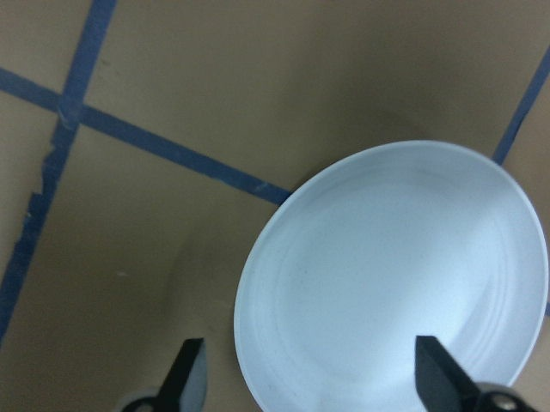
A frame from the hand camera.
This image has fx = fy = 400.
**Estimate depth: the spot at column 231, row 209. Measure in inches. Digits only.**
9.5

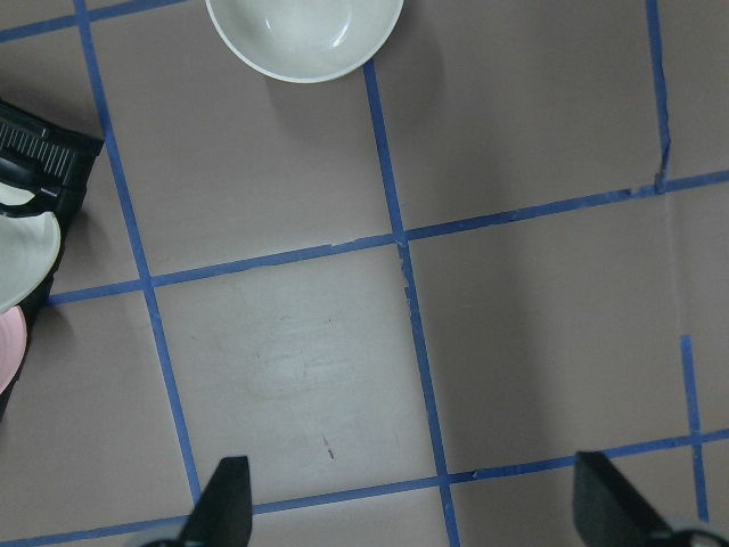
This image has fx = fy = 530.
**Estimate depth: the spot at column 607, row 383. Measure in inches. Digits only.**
19.3

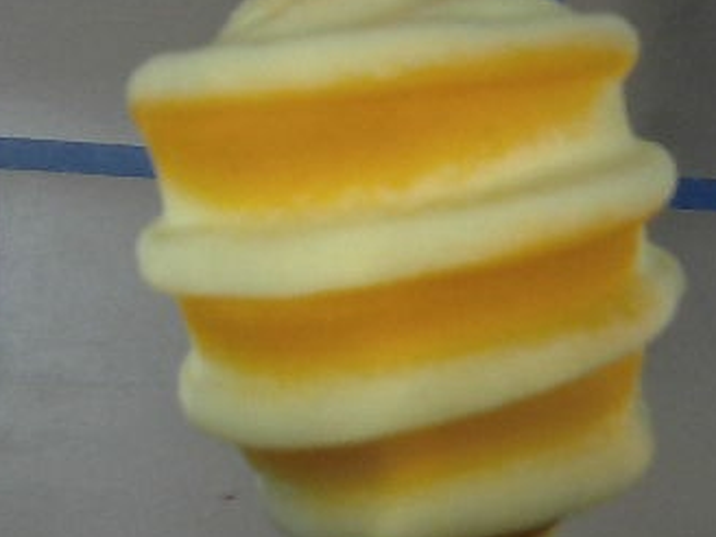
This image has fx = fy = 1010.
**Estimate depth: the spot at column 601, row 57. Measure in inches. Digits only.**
4.4

